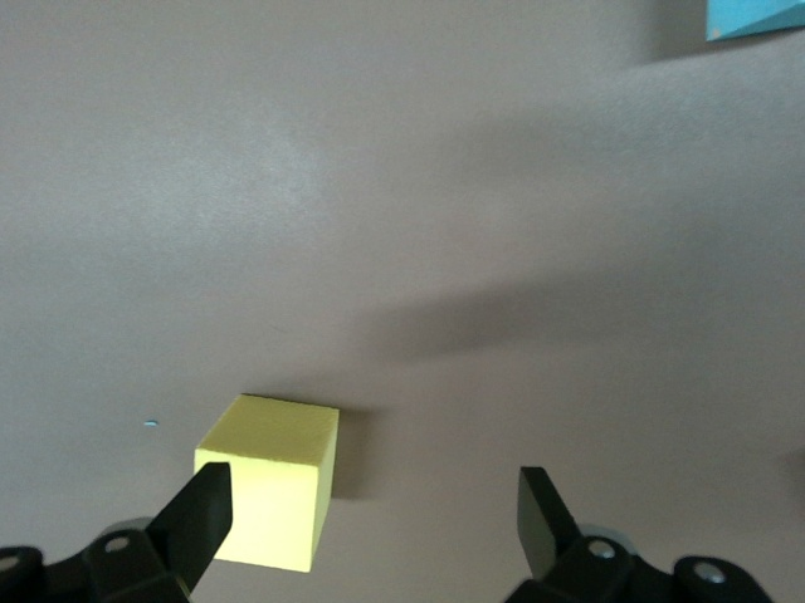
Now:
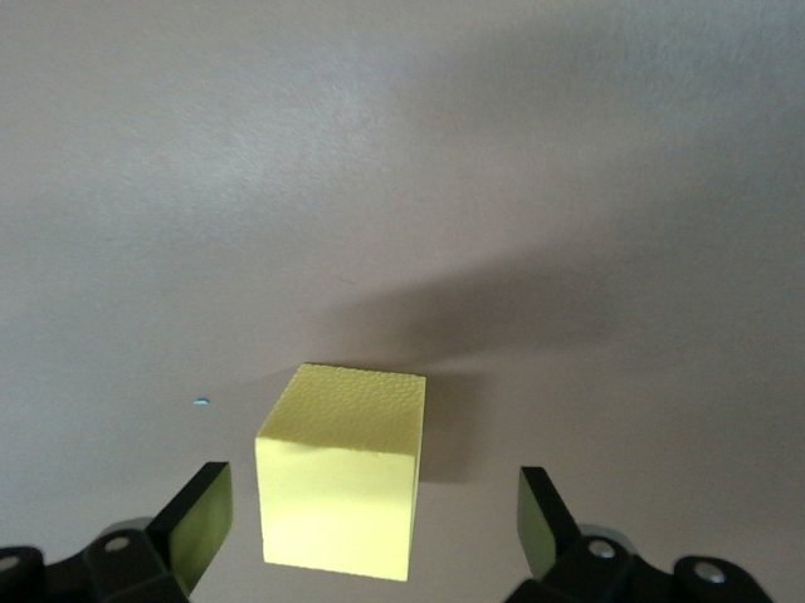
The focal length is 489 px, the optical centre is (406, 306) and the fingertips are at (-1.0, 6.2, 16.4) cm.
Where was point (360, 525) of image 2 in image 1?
[274, 523]
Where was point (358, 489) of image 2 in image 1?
[275, 493]
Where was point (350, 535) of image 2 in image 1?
[265, 532]
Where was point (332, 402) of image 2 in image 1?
[260, 424]
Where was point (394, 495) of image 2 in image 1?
[302, 499]
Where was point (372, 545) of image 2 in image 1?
[282, 541]
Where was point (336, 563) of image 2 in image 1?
[252, 556]
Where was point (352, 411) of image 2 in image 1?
[275, 432]
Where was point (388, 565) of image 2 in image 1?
[294, 559]
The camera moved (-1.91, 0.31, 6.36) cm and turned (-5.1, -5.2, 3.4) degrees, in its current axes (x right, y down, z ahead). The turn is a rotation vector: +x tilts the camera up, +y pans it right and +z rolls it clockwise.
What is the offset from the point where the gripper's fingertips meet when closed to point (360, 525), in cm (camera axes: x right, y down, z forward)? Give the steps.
Match in image 1: (274, 523)
Lens distortion: small
Corrected for the turn = (274, 523) rotated by (5.1, 5.2, -3.4) degrees = (335, 475)
Shift in y = 475 - 525 = -50 px
Pixels from centre = 475 - 306 = 169 px
Depth = (focal length · move down - pixels from centre · move ahead) / shift = (489 · 0.31 - 169 · 6.36) / (-50) = (151.59 - 1074.84) / (-50) = -923.25 / (-50) = 18.5 cm
Right of the camera = (x - centre x) · depth / focal length = (360 - 406) · 18.5 / 489 = -1.7 cm
Down from the camera = (y - centre y) · depth / focal length = (525 - 306) · 18.5 / 489 = 8.3 cm
Offset = (right, down, depth) - fingertips = (-1.7, 8.3, 18.5) - (-1.0, 6.2, 16.4) = (-0.7, 2.1, 2.1) cm
Would the fingertips close on that exact spot? no
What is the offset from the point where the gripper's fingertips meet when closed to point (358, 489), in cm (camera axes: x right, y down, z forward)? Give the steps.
Match in image 1: (275, 493)
Lens distortion: small
Corrected for the turn = (275, 493) rotated by (5.1, 5.2, -3.4) degrees = (334, 447)
Shift in y = 447 - 489 = -42 px
Pixels from centre = 447 - 306 = 141 px
Depth = (focal length · move down - pixels from centre · move ahead) / shift = (489 · 0.31 - 141 · 6.36) / (-42) = (151.59 - 896.76) / (-42) = -745.17 / (-42) = 17.7 cm
Right of the camera = (x - centre x) · depth / focal length = (358 - 406) · 17.7 / 489 = -1.7 cm
Down from the camera = (y - centre y) · depth / focal length = (489 - 306) · 17.7 / 489 = 6.6 cm
Offset = (right, down, depth) - fingertips = (-1.7, 6.6, 17.7) - (-1.0, 6.2, 16.4) = (-0.7, 0.4, 1.3) cm
Would the fingertips close on that exact spot? maybe
